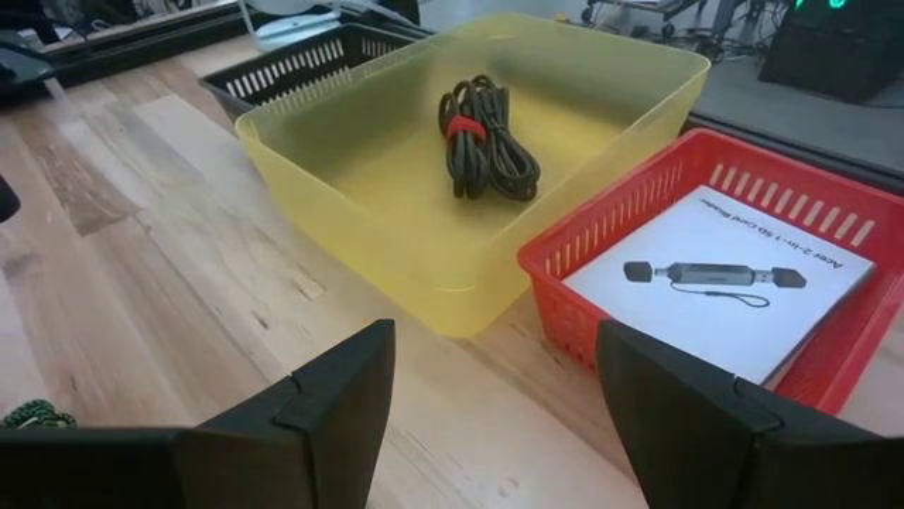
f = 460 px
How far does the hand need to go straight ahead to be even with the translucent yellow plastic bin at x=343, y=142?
Estimated 0.243 m.
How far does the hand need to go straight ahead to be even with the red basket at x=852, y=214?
Estimated 0.115 m.
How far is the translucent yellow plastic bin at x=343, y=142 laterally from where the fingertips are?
Probably 0.090 m left.
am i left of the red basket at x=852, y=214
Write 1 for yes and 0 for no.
1
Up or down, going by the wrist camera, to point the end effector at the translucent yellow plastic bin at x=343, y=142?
Up, in the camera frame.
